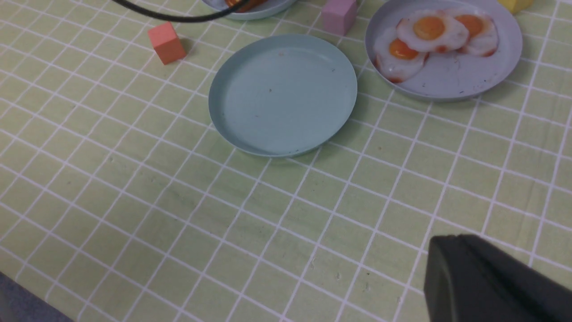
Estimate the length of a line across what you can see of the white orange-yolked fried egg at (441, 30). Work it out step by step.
Actual size ≈ 8.9 cm
Edge pixels: (396, 29), (468, 32)
Size in the image = √((468 - 396)² + (32 - 29)²) = 72 px
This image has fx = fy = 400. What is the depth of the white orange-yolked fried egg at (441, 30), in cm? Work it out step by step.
Distance = focal length × actual size / size in the image = 400 × 8.9 / 72 = 49.4 cm
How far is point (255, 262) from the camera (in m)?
0.427
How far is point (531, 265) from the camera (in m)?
0.388
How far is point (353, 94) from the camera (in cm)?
49.6
